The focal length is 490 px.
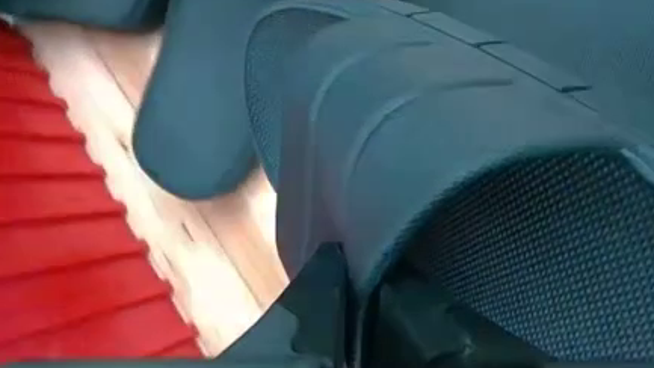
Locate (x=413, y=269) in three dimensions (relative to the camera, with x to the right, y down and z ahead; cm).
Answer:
(1.5, 1.5, 8.9)

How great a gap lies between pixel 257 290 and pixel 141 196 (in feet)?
0.38

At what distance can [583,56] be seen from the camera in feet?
0.58

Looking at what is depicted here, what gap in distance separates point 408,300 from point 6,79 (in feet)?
1.22

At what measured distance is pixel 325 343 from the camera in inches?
2.48

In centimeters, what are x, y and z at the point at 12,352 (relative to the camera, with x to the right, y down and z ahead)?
(-14.4, 7.7, 21.7)

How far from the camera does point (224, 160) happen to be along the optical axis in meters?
0.27

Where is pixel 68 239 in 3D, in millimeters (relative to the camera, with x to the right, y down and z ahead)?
(-156, 33, 288)

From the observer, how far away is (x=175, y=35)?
0.28m

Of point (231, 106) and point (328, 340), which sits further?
point (231, 106)

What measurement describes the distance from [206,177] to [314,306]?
0.21 metres

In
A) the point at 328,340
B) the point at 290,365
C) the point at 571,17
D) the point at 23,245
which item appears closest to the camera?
the point at 290,365

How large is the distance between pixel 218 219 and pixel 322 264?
22.2cm

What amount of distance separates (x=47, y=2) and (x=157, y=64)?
125 mm

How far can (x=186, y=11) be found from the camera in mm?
270

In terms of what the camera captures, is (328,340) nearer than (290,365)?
No

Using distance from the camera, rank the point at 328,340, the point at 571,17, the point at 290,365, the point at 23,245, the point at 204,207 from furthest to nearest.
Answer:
the point at 204,207 > the point at 23,245 > the point at 571,17 > the point at 328,340 > the point at 290,365

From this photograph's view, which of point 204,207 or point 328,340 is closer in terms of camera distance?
point 328,340

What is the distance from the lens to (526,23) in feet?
0.60

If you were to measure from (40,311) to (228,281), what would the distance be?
0.10 metres

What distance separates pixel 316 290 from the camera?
7.9cm

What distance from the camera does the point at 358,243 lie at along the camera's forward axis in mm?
93

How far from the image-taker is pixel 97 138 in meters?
0.36
